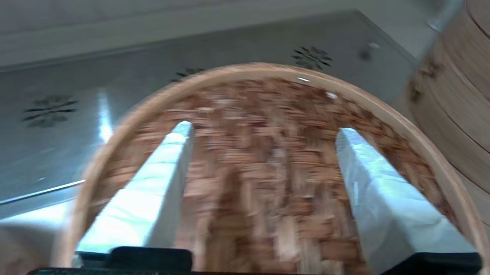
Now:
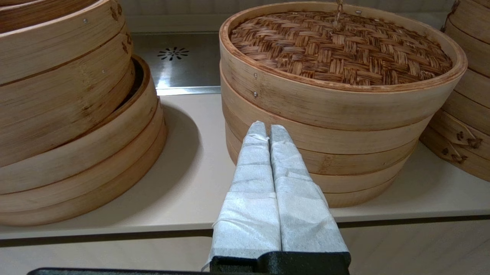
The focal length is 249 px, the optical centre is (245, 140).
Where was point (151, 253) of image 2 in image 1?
out of view
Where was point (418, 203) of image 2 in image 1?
out of view
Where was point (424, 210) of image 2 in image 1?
out of view
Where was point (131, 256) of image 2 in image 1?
out of view
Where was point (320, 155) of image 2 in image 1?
out of view
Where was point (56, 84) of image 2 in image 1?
out of view
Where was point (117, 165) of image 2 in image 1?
out of view
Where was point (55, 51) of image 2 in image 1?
out of view
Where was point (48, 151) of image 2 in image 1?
out of view
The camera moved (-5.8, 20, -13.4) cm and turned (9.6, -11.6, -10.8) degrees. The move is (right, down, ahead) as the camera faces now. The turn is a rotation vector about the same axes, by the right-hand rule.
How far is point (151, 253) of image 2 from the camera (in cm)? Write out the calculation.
In image 1: out of view, so can't triangulate
Depth by eye ≈ 32.1 cm
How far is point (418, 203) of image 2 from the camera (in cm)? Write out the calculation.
In image 1: out of view, so can't triangulate
Depth by eye ≈ 32.2 cm
